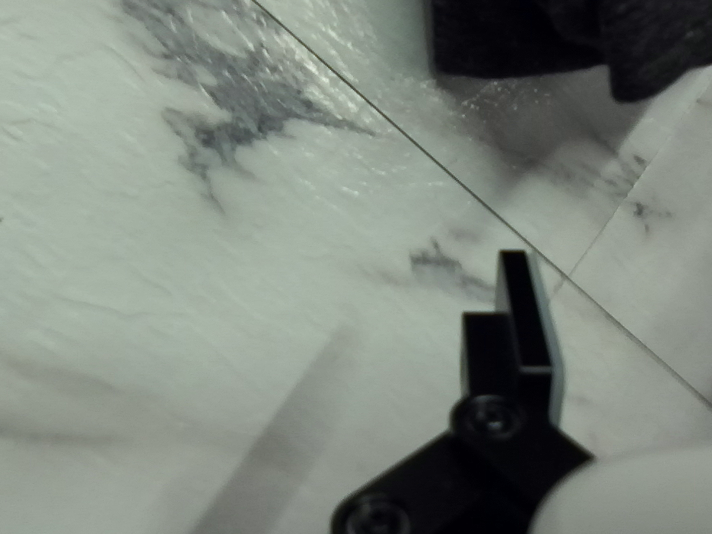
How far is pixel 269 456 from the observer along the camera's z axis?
268mm

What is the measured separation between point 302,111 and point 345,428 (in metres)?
0.116

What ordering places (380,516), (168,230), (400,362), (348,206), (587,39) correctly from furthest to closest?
(400,362) > (348,206) > (168,230) > (587,39) > (380,516)

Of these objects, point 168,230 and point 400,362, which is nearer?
point 168,230

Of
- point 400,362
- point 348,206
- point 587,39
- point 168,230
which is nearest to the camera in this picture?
point 587,39

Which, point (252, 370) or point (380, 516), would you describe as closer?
point (380, 516)

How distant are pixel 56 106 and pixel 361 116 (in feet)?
0.283

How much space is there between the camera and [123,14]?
0.664 feet

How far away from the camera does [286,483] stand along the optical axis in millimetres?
276

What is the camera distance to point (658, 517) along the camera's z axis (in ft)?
0.230

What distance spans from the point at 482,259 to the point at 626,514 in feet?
0.693

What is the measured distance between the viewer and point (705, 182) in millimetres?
319

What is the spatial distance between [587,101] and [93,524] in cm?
22.1

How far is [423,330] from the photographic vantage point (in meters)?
0.278

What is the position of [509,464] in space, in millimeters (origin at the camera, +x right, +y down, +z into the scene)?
(20, 25, 96)

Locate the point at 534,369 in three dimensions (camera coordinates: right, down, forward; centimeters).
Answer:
(2.6, 1.5, 10.9)

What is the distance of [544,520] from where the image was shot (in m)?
0.075

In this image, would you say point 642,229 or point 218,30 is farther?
point 642,229

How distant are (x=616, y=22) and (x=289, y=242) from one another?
0.117 m

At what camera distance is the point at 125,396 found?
23.8 cm

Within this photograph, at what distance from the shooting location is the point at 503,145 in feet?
0.873

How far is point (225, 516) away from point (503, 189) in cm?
15.1

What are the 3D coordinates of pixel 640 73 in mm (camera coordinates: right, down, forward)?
(73, -50, 189)
